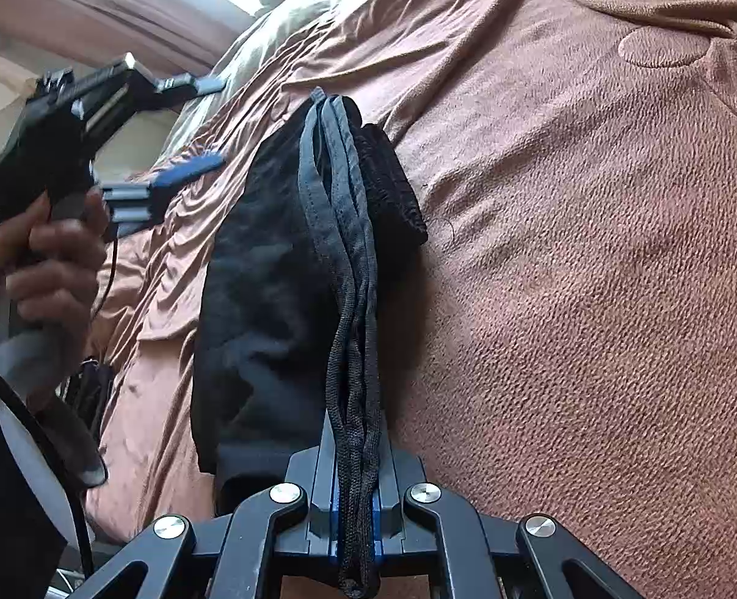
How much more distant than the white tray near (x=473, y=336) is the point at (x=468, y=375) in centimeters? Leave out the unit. No white tray visible.
